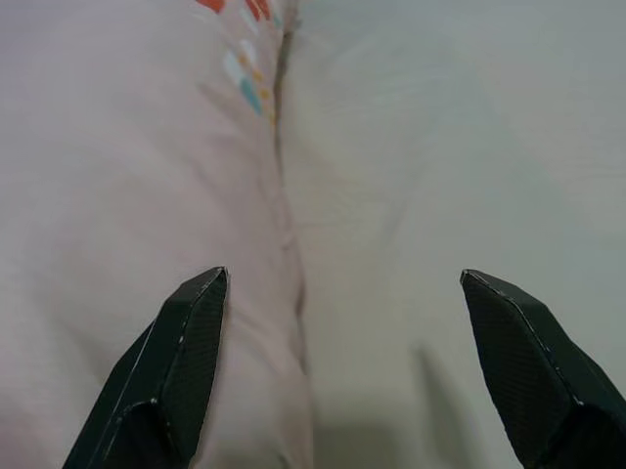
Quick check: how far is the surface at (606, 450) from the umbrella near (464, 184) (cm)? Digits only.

not visible

